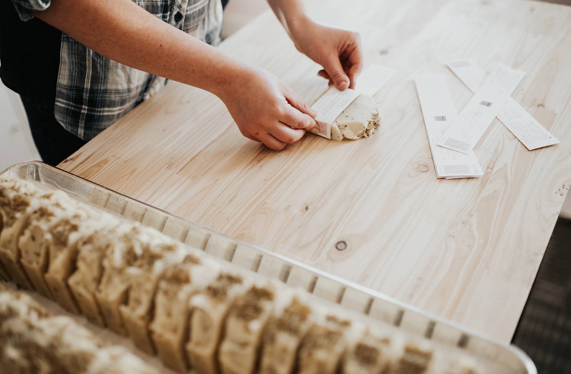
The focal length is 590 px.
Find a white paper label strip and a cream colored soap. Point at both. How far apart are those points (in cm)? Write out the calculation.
White paper label strip: at (509, 111), depth ≈ 80.5 cm
Cream colored soap: at (356, 120), depth ≈ 77.6 cm
Offset across the image ≈ 21.1 cm
Depth offset = 80.5 − 77.6 = 2.9 cm
Distance = √(offset across the image² + depth offset²) = √(21.1² + 2.9²) = 21.3 cm
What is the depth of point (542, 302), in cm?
113.4
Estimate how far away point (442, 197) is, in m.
0.698
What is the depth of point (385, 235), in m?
0.662
